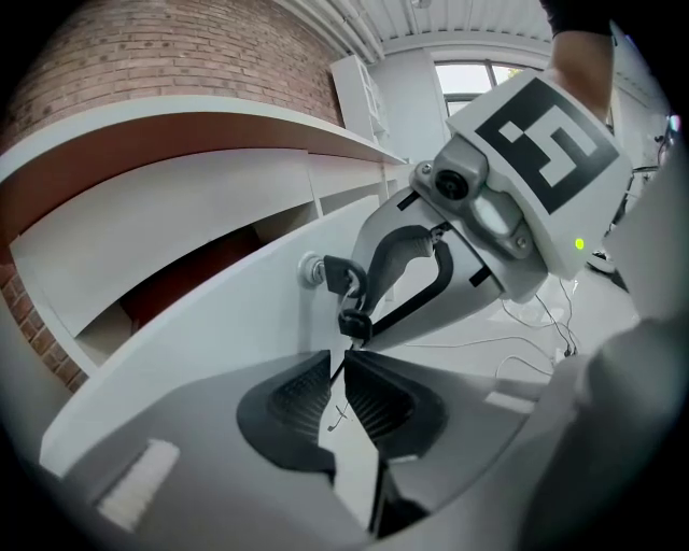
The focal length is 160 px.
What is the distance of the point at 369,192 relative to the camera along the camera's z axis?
0.67 meters

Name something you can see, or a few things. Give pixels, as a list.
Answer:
- small black key (339,279)

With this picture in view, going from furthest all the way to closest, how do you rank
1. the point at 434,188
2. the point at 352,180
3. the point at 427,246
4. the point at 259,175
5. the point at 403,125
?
the point at 403,125 → the point at 352,180 → the point at 259,175 → the point at 427,246 → the point at 434,188

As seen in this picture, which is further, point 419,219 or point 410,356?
point 410,356

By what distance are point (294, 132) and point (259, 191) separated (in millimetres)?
75

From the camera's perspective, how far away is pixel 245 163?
5.44 inches

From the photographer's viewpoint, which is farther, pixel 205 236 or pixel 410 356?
pixel 410 356

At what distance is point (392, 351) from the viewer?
65.6 cm

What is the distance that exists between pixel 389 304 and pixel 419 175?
35.71 inches

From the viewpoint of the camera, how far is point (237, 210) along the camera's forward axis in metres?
0.14

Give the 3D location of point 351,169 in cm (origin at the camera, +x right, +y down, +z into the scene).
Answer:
(3.0, -26.2, 37.4)

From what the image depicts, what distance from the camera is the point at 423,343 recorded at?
2.122ft

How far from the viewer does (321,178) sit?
0.26 metres

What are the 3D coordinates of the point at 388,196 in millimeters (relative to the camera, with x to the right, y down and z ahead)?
(212, -331, 660)

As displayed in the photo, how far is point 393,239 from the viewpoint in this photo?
4.27 inches

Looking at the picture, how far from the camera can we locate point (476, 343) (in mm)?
565

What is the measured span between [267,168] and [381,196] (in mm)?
604

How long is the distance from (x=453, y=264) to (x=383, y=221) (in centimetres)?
5.3
